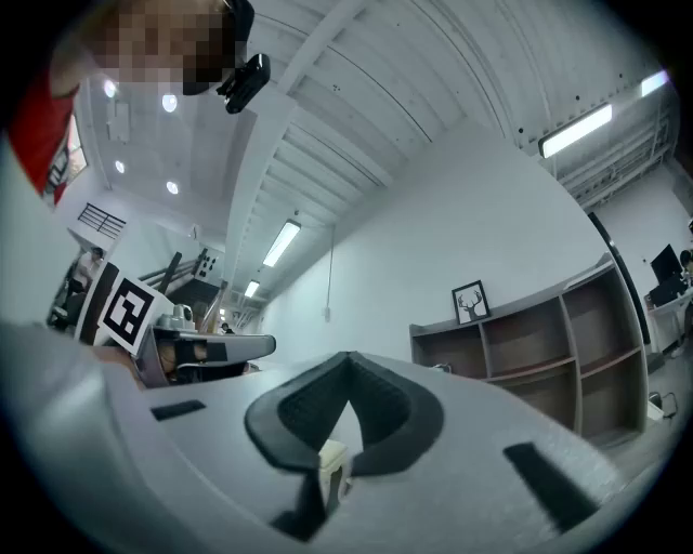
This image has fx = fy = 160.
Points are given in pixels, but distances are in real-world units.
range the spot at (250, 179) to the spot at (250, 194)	21 centimeters
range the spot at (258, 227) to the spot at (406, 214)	226 centimeters
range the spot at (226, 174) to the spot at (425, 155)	301 centimeters
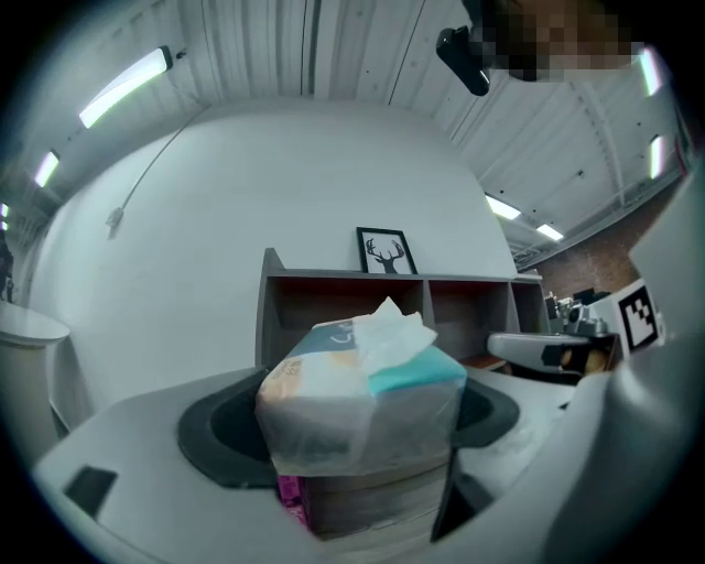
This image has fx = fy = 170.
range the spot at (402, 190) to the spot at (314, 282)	54 centimeters
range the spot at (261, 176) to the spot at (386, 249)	54 centimeters
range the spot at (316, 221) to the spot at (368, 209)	18 centimeters
